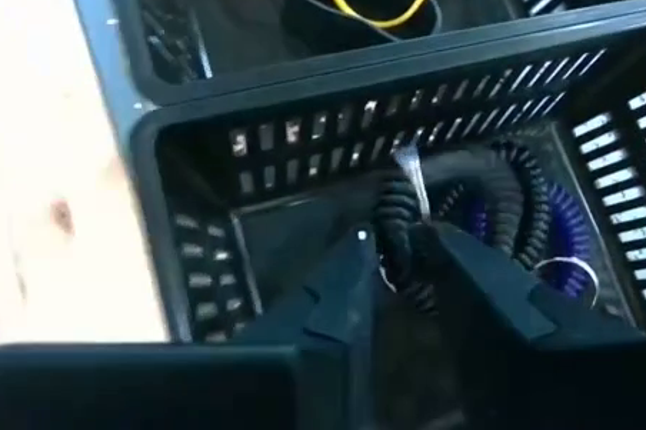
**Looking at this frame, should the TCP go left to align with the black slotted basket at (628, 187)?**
no

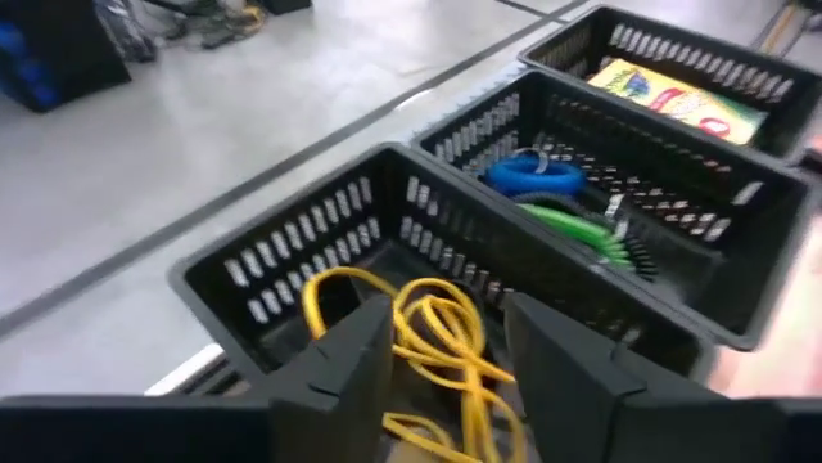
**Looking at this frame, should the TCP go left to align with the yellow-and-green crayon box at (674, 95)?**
no

